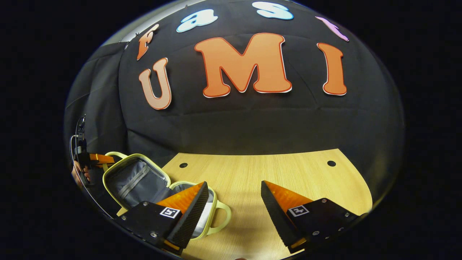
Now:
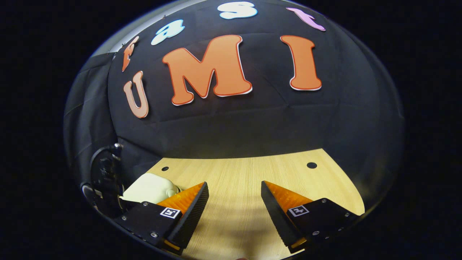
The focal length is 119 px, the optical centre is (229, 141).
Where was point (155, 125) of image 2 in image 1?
[175, 117]
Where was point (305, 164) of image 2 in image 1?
[325, 162]
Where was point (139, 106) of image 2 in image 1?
[159, 96]
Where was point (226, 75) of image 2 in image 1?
[267, 72]
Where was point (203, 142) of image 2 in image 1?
[231, 137]
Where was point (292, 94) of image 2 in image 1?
[323, 97]
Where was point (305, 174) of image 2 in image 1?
[327, 171]
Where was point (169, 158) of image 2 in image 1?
[186, 154]
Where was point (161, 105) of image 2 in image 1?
[187, 97]
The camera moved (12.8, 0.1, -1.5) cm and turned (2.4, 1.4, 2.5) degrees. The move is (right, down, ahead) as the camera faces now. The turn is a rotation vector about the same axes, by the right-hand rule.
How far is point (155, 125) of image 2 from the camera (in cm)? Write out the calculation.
Match in image 1: (175, 117)
Lens distortion: too large to triangulate
Estimated depth ≈ 57.3 cm
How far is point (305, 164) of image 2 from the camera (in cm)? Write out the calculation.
Match in image 1: (325, 162)
Lens distortion: too large to triangulate
Estimated depth ≈ 49.9 cm
